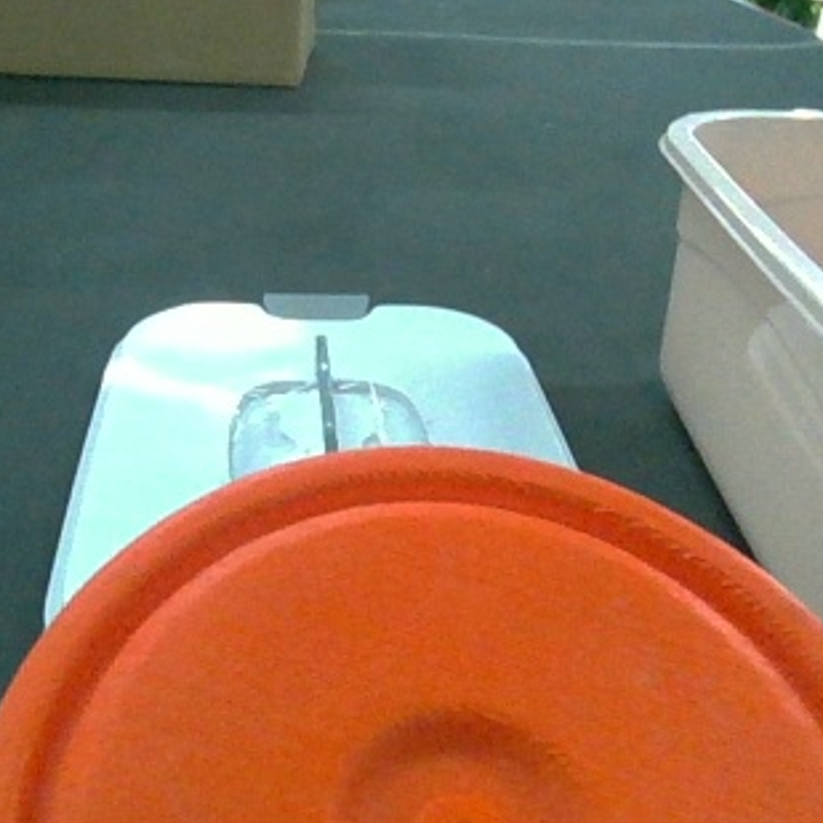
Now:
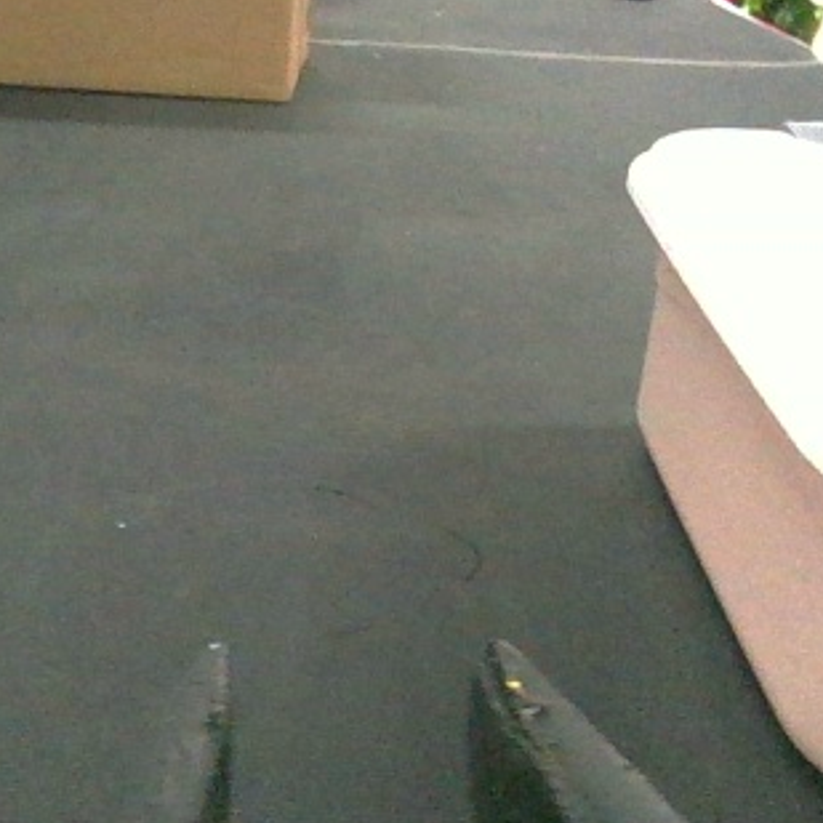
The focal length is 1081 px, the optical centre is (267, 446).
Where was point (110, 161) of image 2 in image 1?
[128, 142]
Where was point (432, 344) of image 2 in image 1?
[452, 300]
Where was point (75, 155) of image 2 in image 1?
[93, 138]
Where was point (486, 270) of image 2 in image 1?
[500, 234]
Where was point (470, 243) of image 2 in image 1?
[483, 211]
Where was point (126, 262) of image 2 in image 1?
[149, 232]
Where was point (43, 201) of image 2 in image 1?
[65, 179]
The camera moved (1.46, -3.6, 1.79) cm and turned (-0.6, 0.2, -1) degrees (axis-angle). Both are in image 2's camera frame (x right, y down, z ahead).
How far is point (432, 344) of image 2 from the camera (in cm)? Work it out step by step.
In image 1: (452, 300)
Lens distortion: small
Without the rotation = (452, 300) rotated by (0.6, -0.2, 1) degrees = (451, 292)
Shift in y = 292 - 344 = -52 px
Pixels from centre = 292 - 446 = -154 px
Depth = (focal length * move down - pixels from centre * move ahead) / shift = (1081 * (-3.6) - (-154) * 1.79) / (-52) = (-3891.6 - (-275.66)) / (-52) = -3615.94 / (-52) = 69.5 cm
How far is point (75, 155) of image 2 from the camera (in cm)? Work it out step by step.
In image 1: (93, 138)
Lens distortion: small
Without the rotation = (93, 138) rotated by (0.6, -0.2, 1) degrees = (94, 123)
Shift in y = 123 - 155 = -32 px
Pixels from centre = 123 - 446 = -323 px
Depth = (focal length * move down - pixels from centre * move ahead) / shift = (1081 * (-3.6) - (-323) * 1.79) / (-32) = (-3891.6 - (-578.17)) / (-32) = -3313.43 / (-32) = 103.5 cm
